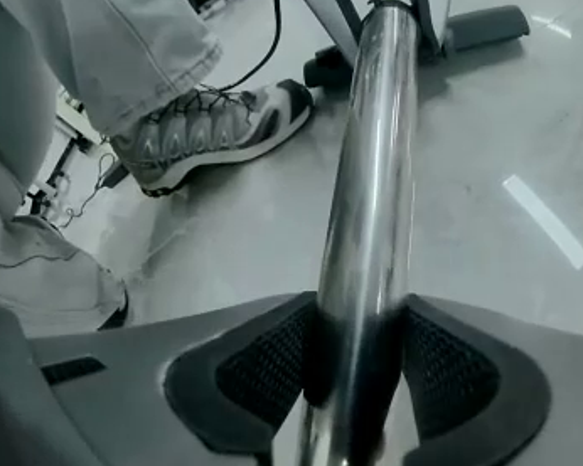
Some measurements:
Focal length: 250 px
Tell me how far it is between the spot at (137, 91) and the chrome wand at (371, 132). Report lengths in inches.
9.6 in.
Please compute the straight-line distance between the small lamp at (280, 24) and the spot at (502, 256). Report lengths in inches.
No small lamp visible.
